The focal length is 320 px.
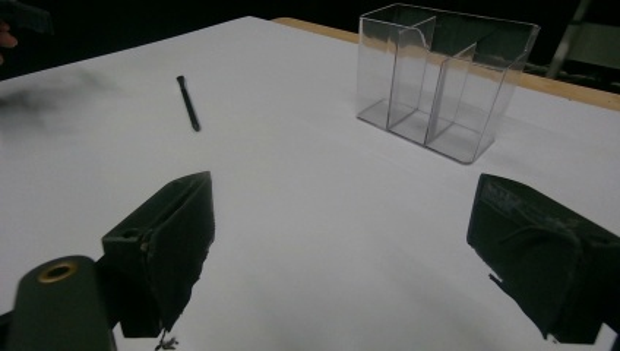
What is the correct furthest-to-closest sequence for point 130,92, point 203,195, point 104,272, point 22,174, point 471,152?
point 130,92
point 22,174
point 471,152
point 203,195
point 104,272

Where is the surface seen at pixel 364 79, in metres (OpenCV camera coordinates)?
(0.054, -0.092, 0.307)

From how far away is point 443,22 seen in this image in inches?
11.19

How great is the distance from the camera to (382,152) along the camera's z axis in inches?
11.54

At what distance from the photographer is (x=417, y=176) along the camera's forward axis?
0.872 feet

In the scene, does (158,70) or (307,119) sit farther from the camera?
(158,70)

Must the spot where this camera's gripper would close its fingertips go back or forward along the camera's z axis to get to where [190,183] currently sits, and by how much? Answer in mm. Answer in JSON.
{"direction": "back", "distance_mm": 30}

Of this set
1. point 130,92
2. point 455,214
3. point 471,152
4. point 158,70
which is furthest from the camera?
point 158,70

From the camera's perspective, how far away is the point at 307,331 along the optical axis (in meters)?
0.173

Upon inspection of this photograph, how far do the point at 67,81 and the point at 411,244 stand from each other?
0.519m

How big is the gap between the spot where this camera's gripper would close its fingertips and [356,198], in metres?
0.140

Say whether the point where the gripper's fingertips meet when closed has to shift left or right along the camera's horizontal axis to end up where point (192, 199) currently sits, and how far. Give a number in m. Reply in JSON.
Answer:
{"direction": "left", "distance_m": 0.038}

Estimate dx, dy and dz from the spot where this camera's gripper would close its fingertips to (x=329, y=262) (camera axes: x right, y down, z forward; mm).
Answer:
(4, 50, 93)

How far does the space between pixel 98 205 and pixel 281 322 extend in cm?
18.4

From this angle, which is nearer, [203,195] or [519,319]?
[203,195]

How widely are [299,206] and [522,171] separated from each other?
0.188m

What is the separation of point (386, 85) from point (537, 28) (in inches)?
4.60

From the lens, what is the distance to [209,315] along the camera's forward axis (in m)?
0.183

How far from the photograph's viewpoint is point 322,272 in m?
0.201

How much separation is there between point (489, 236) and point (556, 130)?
29.9 centimetres

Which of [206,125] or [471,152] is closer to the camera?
[471,152]

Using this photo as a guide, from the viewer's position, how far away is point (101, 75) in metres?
0.467

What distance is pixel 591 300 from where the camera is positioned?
2.42 inches

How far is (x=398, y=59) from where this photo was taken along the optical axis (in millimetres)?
268

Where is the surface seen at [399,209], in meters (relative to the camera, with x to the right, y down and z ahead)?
(0.067, 0.026, 0.237)

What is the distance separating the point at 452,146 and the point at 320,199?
0.410 ft

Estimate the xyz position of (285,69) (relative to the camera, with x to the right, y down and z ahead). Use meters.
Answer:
(-0.034, -0.151, 0.453)
